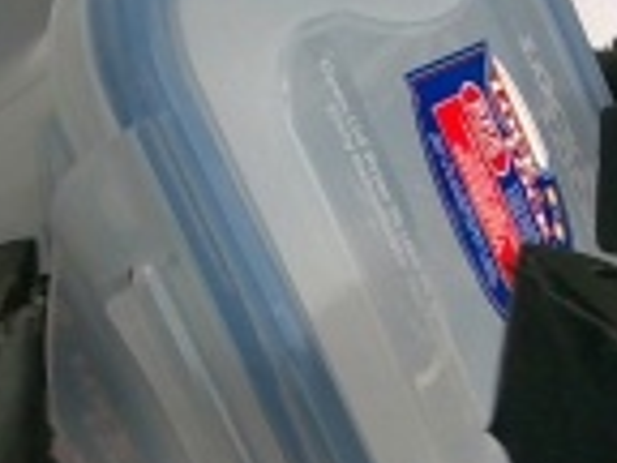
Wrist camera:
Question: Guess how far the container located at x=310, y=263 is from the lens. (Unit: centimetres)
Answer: 9.4

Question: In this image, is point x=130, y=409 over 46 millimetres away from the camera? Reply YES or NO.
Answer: YES

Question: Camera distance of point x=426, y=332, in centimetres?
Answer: 9.6

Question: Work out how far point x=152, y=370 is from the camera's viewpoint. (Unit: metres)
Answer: 0.088

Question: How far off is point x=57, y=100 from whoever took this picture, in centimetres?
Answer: 8.4

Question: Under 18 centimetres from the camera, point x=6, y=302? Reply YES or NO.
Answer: YES

